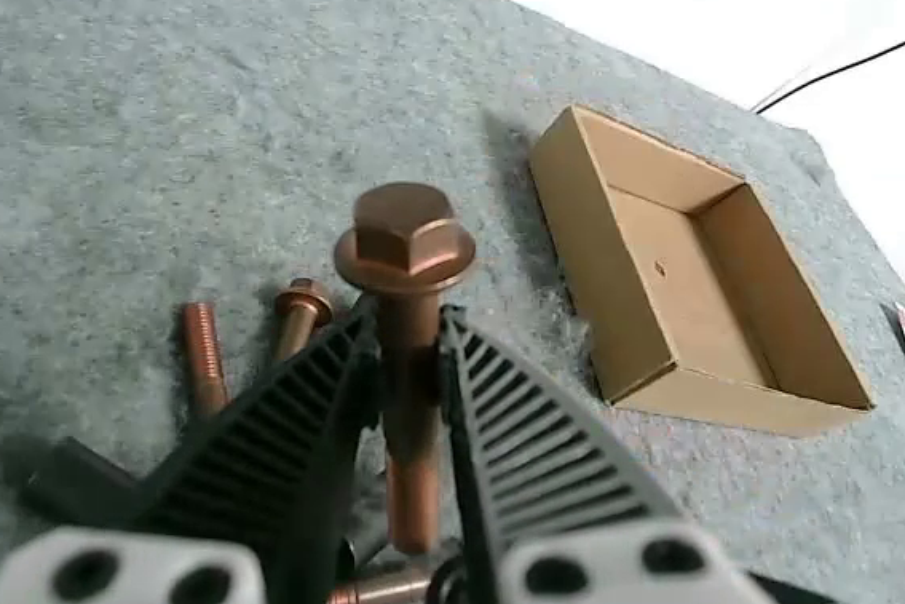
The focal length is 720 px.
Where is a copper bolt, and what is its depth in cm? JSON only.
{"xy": [404, 246], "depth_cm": 10.7}
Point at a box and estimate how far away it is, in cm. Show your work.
Pixel: (581, 234)
Opposite edges: (577, 105), (758, 429)
Span in the image = √((758 − 577)² + (429 − 105)²) = 371 px
Actual span ≈ 18.2 cm
Distance from the camera = focal length × actual span / span in the image = 720 × 18.2 / 371 = 35.3 cm
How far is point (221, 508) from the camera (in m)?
0.09
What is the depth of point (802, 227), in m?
0.60
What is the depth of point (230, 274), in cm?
24.1
